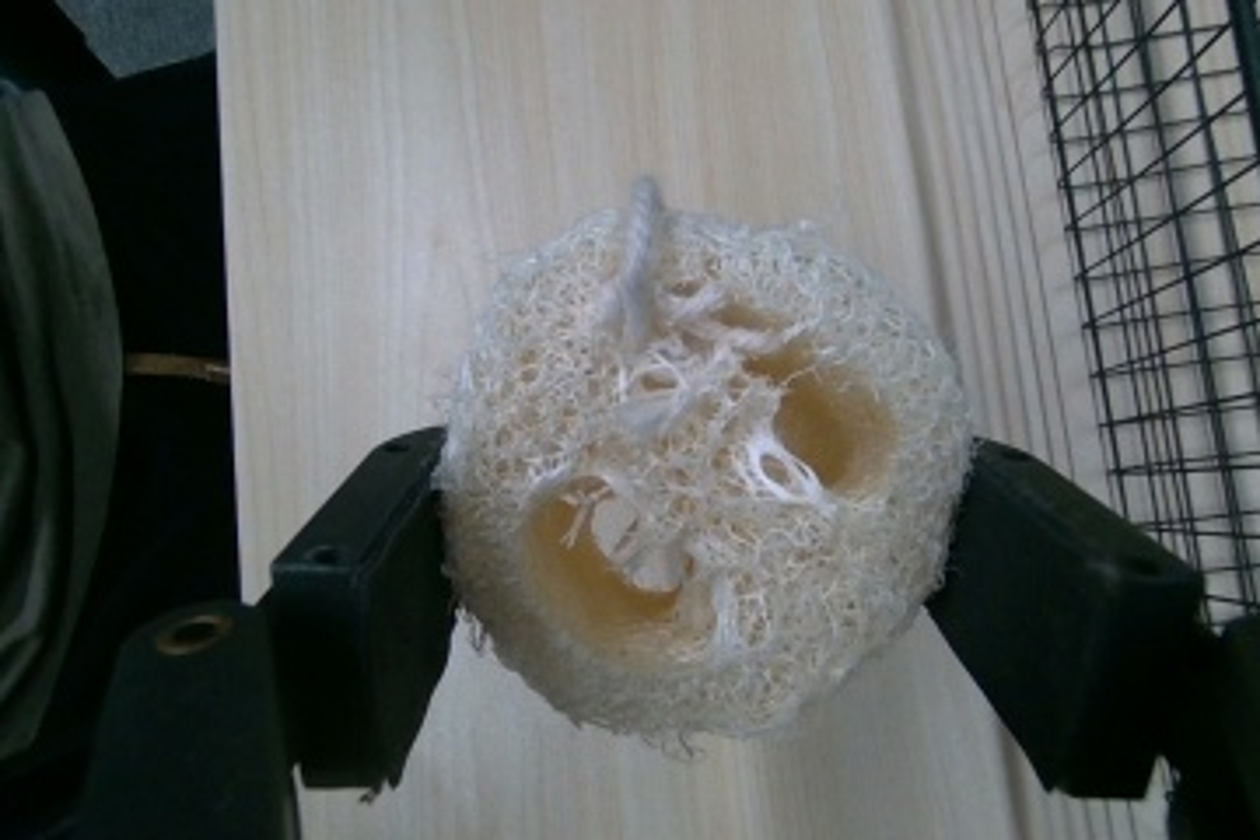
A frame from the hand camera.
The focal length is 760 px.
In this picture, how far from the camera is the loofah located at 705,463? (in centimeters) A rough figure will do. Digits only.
7

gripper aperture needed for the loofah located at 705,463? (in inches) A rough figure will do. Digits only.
2

